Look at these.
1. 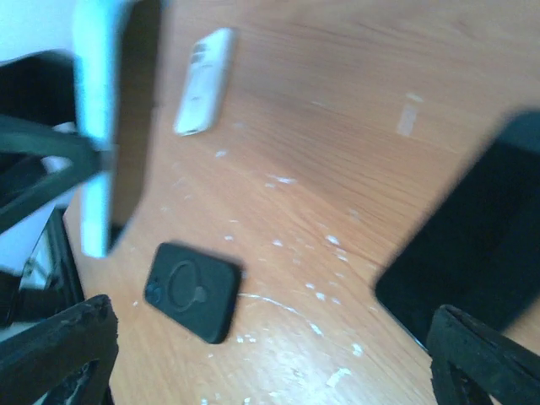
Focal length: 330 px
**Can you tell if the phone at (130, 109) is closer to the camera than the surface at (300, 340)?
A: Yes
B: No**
A: Yes

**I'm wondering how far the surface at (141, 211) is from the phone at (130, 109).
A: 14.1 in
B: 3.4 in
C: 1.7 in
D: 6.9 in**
A: 14.1 in

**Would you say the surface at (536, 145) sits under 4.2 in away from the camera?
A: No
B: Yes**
A: No

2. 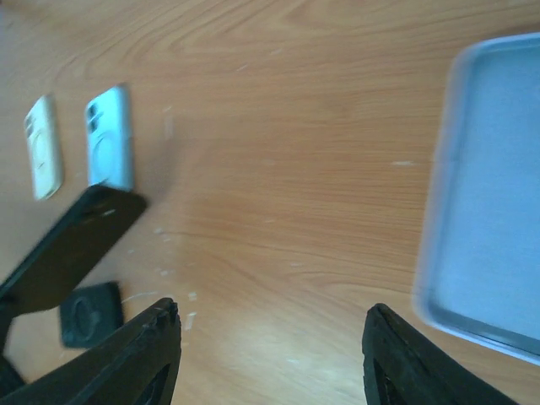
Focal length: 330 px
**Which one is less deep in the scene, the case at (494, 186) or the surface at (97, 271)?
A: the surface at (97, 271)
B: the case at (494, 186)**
B: the case at (494, 186)

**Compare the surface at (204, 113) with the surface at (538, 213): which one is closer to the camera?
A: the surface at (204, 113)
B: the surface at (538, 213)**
B: the surface at (538, 213)

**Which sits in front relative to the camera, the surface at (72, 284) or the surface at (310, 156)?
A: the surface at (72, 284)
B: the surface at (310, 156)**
B: the surface at (310, 156)

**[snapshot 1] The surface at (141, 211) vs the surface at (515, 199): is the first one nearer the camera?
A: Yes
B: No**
B: No

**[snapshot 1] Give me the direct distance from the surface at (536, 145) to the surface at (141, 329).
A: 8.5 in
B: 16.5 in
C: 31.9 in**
B: 16.5 in

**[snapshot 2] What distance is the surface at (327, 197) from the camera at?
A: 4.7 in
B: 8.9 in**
B: 8.9 in

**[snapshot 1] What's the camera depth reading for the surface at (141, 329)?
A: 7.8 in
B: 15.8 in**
B: 15.8 in

